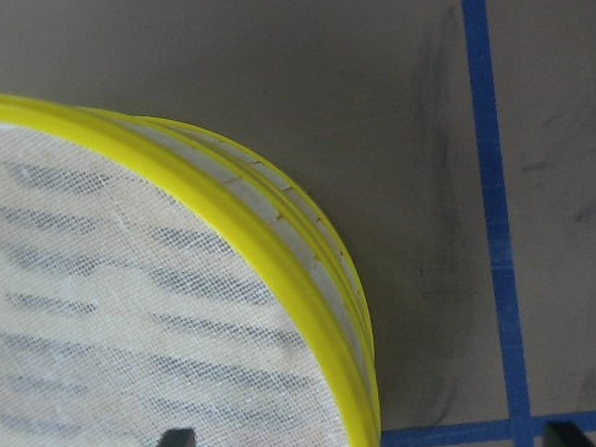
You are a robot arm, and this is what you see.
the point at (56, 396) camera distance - 19.0 cm
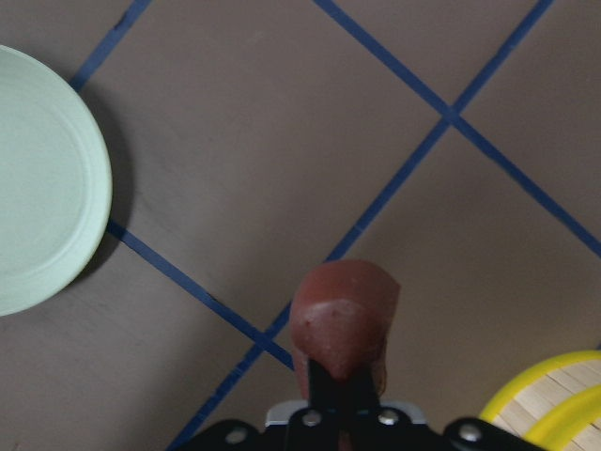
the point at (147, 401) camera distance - 36.1 cm
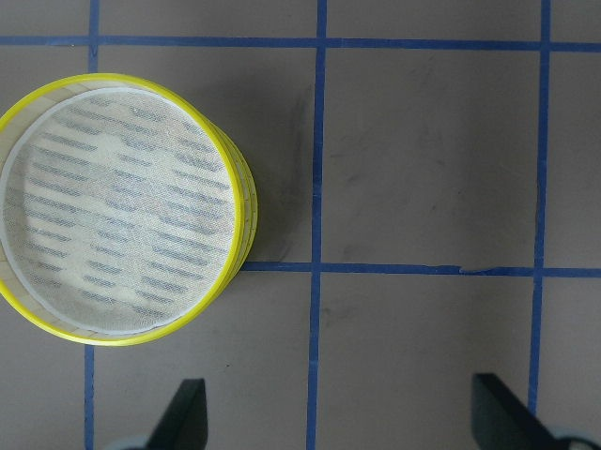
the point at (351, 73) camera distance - 45.9 cm
